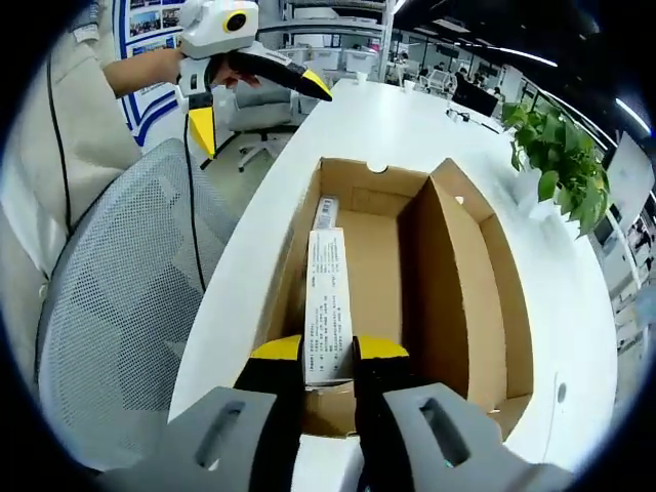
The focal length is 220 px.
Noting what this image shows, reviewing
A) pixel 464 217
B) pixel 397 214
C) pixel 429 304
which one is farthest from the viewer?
pixel 397 214

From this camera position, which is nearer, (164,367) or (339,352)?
(339,352)

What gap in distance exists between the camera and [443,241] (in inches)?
8.18

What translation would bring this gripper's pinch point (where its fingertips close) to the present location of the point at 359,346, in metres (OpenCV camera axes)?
(0.004, -0.003, -0.030)

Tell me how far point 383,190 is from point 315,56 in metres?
2.135

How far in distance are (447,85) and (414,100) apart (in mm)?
4579

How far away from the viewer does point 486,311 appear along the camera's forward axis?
18.3 centimetres

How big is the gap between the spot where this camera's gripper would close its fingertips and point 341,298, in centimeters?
2.1

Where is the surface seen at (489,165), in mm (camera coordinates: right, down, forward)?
(505, -241, 512)

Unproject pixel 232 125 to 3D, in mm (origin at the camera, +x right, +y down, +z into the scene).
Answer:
(-744, -895, 1369)

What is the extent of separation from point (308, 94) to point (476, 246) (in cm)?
29.4

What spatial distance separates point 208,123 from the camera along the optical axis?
134 millimetres

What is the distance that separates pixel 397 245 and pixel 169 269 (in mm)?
311

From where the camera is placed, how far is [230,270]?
10.30 inches

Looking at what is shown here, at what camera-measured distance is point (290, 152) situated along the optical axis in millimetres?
443

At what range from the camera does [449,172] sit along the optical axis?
0.256m

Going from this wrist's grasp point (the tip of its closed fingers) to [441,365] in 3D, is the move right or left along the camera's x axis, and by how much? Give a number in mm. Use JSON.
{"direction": "right", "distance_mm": 88}

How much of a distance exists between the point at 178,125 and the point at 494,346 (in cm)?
193.7

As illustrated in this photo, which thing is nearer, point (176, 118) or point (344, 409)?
point (344, 409)

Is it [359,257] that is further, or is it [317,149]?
[317,149]

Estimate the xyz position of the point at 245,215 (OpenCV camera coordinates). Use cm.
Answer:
(-13.1, -4.1, 32.1)

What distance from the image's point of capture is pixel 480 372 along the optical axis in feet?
0.410

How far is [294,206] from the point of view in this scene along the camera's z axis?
33.8 centimetres

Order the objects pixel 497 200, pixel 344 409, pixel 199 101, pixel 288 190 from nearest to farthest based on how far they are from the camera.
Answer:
pixel 199 101 < pixel 344 409 < pixel 288 190 < pixel 497 200

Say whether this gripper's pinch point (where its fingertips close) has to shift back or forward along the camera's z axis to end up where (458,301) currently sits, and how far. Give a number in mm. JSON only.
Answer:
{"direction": "forward", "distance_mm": 32}

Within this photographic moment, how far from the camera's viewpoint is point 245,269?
264 millimetres

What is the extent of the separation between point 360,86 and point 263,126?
0.769 meters
